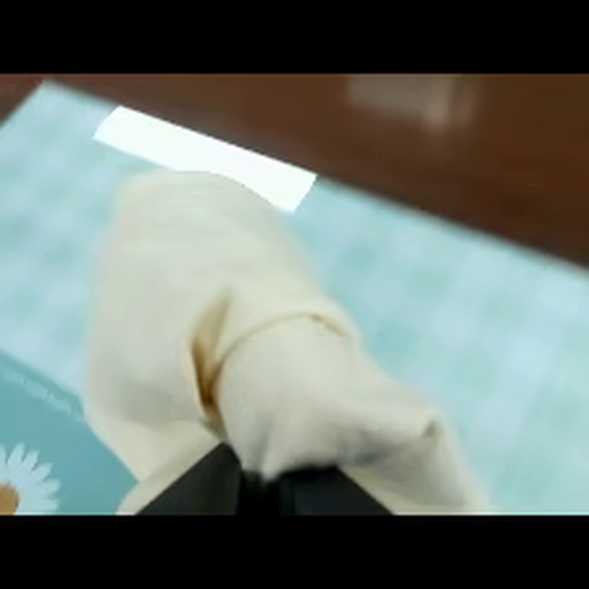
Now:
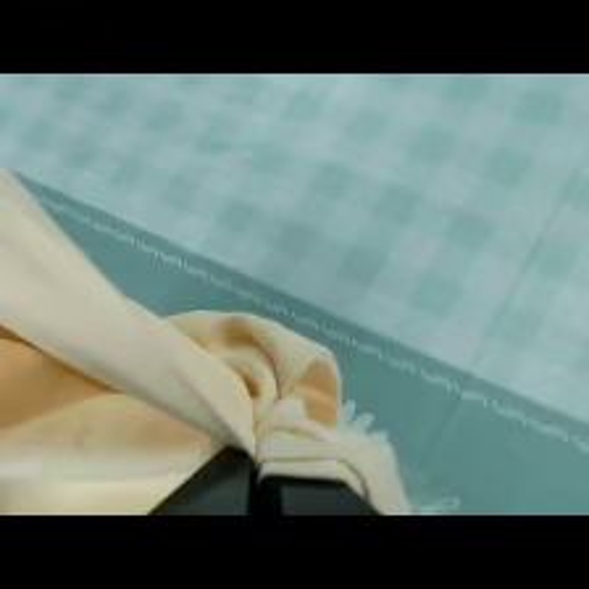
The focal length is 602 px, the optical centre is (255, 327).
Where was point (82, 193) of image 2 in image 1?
[32, 355]
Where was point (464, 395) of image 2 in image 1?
out of view
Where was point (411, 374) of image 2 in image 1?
out of view
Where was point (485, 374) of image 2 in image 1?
out of view
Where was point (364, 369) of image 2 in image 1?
out of view
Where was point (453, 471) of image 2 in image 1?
out of view
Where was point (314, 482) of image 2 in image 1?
on the gripper
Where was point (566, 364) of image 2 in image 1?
out of view
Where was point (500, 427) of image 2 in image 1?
out of view
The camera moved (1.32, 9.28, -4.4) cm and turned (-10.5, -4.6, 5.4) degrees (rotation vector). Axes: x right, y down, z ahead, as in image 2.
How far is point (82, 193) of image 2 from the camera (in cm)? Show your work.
In image 1: (32, 355)
Lens distortion: small
Without the rotation = (32, 355) rotated by (10.5, 4.6, -5.4) degrees = (83, 263)
Shift in y = 263 − 193 = 70 px
Pixels from centre = 263 − 327 = -64 px
Depth = (focal length × move down − pixels from centre × move ahead) / shift = (602 × 9.28 − (-64) × (-4.4)) / 70 = (5586.56 − 281.6) / 70 = 5304.96 / 70 = 75.8 cm
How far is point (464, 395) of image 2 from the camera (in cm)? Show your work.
In image 1: out of view, so can't triangulate
Depth ≈ 54.9 cm
